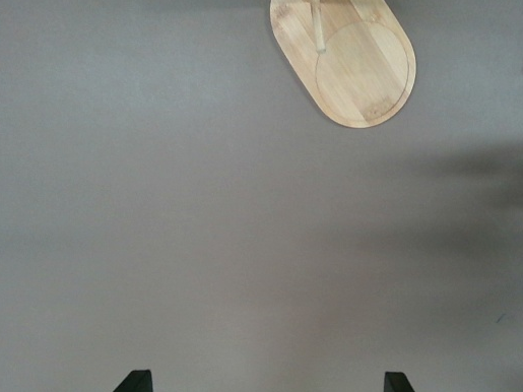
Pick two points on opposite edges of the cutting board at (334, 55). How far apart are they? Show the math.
Actual size ≈ 13.8 cm
Opposite edges: (300, 77), (395, 17)
Size in the image = √((395 - 300)² + (77 - 17)²) = 112 px
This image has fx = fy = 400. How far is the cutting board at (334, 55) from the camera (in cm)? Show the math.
Depth = focal length · actual size / size in the image = 400 · 13.8 / 112 = 49.3 cm
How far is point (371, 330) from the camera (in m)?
0.636
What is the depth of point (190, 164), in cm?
55.4
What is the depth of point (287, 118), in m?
0.533
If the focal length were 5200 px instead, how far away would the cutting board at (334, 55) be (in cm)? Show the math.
Depth = focal length · actual size / size in the image = 5200 · 13.8 / 112 = 640.7 cm
